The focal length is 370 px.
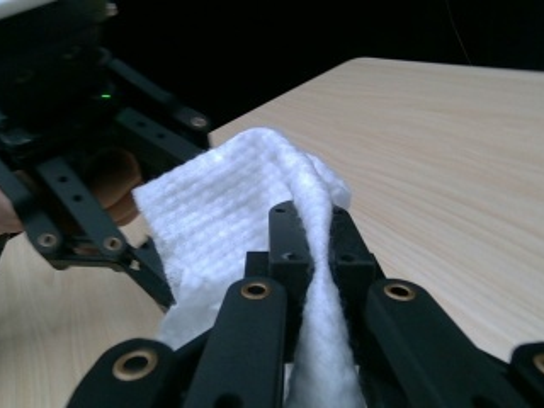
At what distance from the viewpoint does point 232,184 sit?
120mm

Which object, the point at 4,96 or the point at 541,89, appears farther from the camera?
the point at 541,89

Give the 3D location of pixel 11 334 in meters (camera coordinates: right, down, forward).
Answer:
(-0.215, 0.107, 0.300)

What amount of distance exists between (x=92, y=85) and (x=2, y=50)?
0.135 ft

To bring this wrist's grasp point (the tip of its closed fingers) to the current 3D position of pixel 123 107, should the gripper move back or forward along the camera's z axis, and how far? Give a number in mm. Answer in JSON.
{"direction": "forward", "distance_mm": 53}

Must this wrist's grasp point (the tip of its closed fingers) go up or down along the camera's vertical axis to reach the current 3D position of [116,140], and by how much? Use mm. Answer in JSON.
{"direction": "up", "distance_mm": 36}

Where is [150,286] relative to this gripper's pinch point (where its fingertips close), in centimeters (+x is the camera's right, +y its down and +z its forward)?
(-5.4, 2.5, 2.8)

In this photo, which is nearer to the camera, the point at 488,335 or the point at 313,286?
the point at 313,286

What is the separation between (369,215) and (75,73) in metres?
0.22

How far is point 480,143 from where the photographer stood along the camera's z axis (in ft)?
1.08

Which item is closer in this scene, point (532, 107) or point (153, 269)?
point (153, 269)

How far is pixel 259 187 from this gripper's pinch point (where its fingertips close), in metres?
0.02

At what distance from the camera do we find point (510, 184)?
27.7 centimetres

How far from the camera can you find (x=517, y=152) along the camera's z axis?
0.30 m

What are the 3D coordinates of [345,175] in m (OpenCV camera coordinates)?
(0.069, -0.026, 0.347)

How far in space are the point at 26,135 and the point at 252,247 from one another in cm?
10.4

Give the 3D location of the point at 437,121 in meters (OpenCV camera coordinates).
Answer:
(0.169, -0.084, 0.378)

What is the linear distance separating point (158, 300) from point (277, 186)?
6.4 centimetres

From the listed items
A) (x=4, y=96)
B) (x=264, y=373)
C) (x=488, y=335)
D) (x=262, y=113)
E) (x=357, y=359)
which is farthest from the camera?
(x=262, y=113)

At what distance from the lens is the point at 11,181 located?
138mm

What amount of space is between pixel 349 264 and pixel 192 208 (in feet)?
0.18

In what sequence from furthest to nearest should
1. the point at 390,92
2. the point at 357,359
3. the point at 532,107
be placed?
the point at 390,92 > the point at 532,107 > the point at 357,359

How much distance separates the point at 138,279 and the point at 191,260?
46mm

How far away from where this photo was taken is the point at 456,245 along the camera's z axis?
0.806 feet

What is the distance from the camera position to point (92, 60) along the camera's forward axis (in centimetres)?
15.2

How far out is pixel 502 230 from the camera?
245mm

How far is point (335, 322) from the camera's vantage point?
0.07 m
